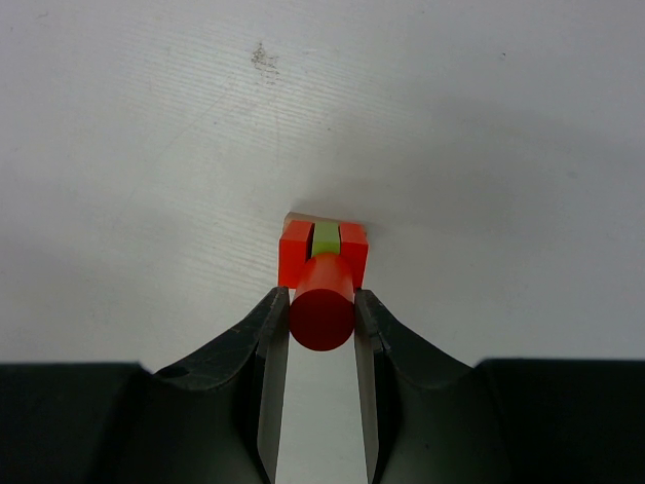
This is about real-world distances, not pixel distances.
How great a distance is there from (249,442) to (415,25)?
9.31 inches

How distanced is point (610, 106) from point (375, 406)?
255 millimetres

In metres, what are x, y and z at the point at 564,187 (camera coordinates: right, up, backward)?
(0.152, 0.034, -0.252)

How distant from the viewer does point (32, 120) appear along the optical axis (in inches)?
9.86

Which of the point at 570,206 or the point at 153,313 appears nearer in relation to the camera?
the point at 570,206

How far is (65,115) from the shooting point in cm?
24.9

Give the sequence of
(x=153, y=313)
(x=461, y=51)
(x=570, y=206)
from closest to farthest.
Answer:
(x=461, y=51) < (x=570, y=206) < (x=153, y=313)

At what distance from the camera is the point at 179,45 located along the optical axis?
0.238 m

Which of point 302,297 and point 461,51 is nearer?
point 302,297

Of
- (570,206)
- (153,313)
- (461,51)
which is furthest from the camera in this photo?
(153,313)

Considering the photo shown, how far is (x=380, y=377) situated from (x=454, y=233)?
205 millimetres

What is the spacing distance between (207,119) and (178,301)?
4.88 inches

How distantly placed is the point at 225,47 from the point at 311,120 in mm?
66

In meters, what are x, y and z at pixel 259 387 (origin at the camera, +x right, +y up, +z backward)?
(-0.013, -0.029, -0.080)

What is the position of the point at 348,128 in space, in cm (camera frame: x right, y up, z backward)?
(1.6, 6.9, -24.7)

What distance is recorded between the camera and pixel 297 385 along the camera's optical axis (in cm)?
29.3

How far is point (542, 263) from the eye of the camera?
26.5 cm

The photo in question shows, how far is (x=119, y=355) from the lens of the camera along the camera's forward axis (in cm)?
29.1

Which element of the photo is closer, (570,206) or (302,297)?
(302,297)

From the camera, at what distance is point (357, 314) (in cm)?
12.4

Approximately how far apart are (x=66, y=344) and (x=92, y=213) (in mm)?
103

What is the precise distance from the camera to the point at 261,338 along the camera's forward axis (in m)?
0.095

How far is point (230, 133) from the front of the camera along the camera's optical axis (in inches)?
9.83
